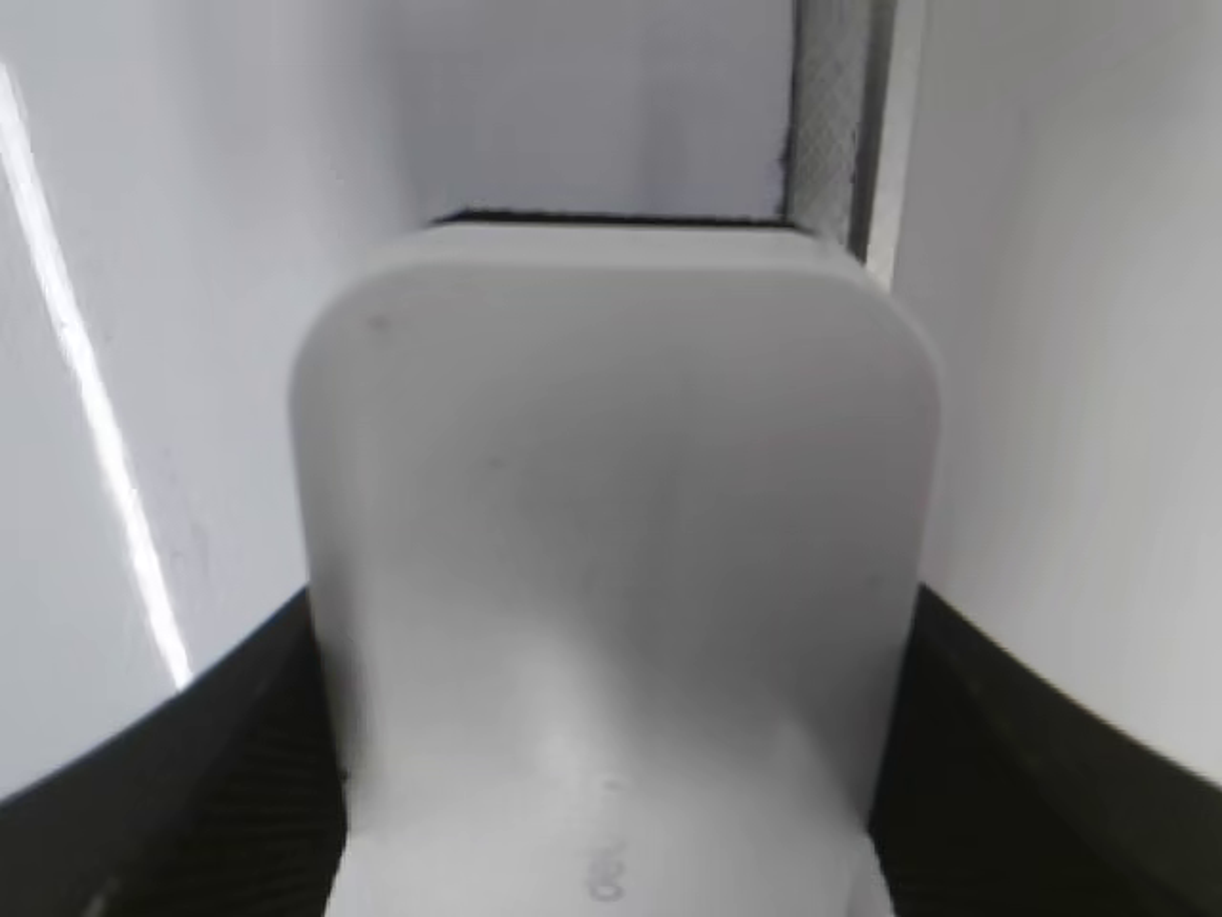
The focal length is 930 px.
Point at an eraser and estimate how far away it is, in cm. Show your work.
Position in the image: (611, 516)
Edges: (310, 565), (917, 565)
Apparent span = 917 - 310 = 607 px
Actual span ≈ 6.0 cm
Distance from the camera = focal length · actual span / apparent span = 930 · 6.0 / 607 = 9.2 cm
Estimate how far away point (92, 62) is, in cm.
15.3
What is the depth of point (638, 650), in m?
0.095
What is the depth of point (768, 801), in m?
0.103
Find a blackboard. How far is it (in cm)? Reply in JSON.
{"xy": [191, 249], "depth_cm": 16.7}
